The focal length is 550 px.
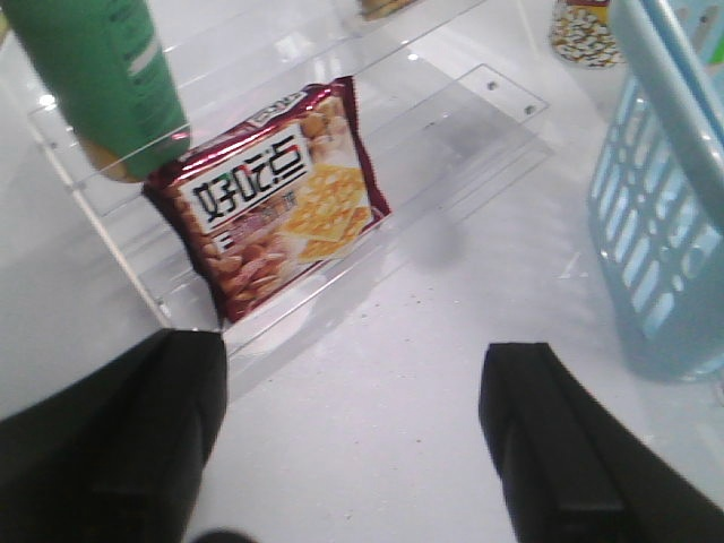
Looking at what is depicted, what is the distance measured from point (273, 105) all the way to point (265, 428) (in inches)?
8.11

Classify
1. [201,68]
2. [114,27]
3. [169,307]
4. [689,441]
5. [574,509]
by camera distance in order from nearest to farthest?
[574,509] < [114,27] < [689,441] < [169,307] < [201,68]

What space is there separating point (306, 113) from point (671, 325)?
247 millimetres

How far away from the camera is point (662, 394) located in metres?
0.358

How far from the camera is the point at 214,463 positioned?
0.345m

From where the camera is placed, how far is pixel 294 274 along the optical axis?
1.275 feet

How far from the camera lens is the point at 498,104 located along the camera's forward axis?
522 millimetres

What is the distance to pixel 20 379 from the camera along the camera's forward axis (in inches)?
15.09

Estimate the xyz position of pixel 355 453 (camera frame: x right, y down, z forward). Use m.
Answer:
(-0.004, 0.128, 0.345)

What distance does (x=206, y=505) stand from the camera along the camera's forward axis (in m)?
0.332

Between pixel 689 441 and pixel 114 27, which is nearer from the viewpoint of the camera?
pixel 114 27

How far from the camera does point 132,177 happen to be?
0.337 metres

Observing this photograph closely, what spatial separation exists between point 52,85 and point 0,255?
21.8 centimetres

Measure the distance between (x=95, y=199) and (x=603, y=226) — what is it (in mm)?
409

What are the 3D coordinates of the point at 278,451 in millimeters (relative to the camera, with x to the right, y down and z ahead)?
(-52, 128, 348)

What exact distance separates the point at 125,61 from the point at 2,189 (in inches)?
11.03

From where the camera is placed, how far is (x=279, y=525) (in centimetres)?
32.4

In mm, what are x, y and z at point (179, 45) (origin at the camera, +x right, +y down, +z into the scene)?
(-195, -213, 593)

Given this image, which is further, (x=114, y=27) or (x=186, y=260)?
(x=186, y=260)

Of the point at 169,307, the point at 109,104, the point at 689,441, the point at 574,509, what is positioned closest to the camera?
the point at 574,509

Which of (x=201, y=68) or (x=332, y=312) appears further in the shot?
(x=201, y=68)

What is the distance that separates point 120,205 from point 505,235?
1.047 feet

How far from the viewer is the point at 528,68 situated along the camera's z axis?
54.9cm
